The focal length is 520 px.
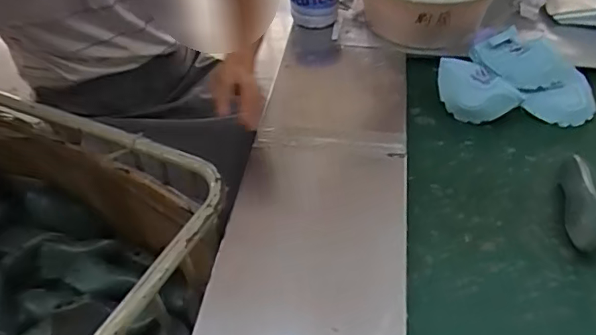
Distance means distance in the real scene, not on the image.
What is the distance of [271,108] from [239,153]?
0.162 m

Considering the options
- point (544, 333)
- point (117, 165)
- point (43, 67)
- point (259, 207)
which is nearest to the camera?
point (544, 333)

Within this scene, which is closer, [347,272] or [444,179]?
[347,272]

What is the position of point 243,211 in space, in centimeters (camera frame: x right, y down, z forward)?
(-7.9, 6.4, 77.7)

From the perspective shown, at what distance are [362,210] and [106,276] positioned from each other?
52.0 centimetres

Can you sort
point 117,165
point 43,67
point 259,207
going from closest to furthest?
1. point 259,207
2. point 117,165
3. point 43,67

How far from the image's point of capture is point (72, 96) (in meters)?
1.029

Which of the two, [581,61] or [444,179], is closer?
[444,179]

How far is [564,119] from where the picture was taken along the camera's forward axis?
0.862 meters

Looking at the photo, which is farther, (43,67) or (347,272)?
(43,67)

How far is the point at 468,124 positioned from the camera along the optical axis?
0.863 meters

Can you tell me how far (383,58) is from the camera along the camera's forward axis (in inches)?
36.00

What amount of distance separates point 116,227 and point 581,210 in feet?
2.674

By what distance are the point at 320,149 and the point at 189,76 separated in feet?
1.029

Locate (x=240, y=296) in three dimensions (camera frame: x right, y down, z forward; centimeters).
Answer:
(-7.1, 16.0, 66.1)

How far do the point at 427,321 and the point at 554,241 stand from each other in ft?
0.752

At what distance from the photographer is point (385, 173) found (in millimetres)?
783

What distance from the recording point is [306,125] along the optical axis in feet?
2.814

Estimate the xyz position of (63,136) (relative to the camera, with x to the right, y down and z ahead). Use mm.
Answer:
(-406, -55, 929)

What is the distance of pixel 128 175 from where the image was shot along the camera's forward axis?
865 millimetres

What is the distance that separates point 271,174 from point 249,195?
0.049 m

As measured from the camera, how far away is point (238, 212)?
30.52 inches

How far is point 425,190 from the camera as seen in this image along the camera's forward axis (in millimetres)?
773
